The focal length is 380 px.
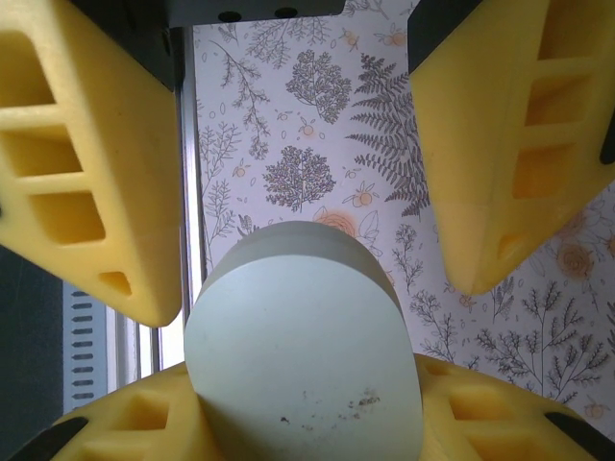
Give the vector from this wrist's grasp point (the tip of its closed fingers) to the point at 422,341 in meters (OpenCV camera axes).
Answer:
(0.092, 0.057, 0.218)

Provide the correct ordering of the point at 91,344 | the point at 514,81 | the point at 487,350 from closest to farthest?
the point at 514,81
the point at 487,350
the point at 91,344

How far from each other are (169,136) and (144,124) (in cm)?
1.3

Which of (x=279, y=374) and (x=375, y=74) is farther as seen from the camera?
(x=375, y=74)

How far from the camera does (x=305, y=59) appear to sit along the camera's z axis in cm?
35.1

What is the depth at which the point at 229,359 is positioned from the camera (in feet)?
0.21

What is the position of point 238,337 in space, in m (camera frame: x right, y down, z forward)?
(-0.012, 0.018, 0.062)

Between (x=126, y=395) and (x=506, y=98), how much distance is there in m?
0.09

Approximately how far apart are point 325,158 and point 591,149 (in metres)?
0.28

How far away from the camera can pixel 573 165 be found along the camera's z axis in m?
0.07

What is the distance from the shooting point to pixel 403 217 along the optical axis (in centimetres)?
32.6

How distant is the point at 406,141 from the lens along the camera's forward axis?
335mm

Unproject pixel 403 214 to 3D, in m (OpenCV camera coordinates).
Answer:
(0.081, -0.014, 0.326)

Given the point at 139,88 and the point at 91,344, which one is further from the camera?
the point at 91,344

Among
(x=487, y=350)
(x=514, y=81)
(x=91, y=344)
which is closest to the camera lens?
(x=514, y=81)

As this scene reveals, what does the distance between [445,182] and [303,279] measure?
0.05 metres

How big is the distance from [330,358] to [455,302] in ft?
0.92

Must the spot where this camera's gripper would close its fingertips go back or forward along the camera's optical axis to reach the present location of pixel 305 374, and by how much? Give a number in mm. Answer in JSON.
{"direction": "back", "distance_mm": 30}

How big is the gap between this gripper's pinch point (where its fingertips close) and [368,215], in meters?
0.24

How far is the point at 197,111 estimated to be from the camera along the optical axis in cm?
35.0

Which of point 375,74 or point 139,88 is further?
point 375,74

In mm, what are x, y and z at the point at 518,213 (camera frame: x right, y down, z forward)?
(40, -3, 71)

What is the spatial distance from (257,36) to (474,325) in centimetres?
32.7

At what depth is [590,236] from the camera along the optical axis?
315 millimetres

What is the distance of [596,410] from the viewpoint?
0.30 metres

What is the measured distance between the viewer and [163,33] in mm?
85

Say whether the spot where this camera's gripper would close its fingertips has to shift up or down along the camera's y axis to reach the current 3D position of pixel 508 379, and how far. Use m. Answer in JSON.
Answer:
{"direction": "down", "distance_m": 0.087}
